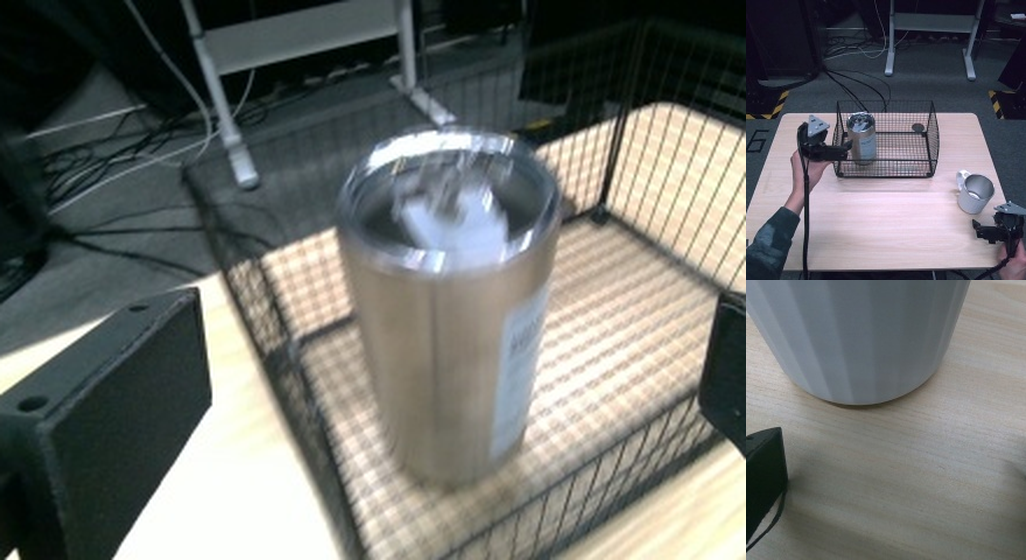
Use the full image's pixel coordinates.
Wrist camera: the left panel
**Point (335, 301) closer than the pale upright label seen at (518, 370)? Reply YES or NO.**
NO

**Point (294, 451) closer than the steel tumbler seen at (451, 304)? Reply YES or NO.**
NO

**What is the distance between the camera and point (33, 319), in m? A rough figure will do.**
1.37 metres

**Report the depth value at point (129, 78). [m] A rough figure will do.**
1.89 metres

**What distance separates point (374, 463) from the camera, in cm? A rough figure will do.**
30 centimetres

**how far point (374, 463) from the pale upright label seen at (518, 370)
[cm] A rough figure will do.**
12 centimetres

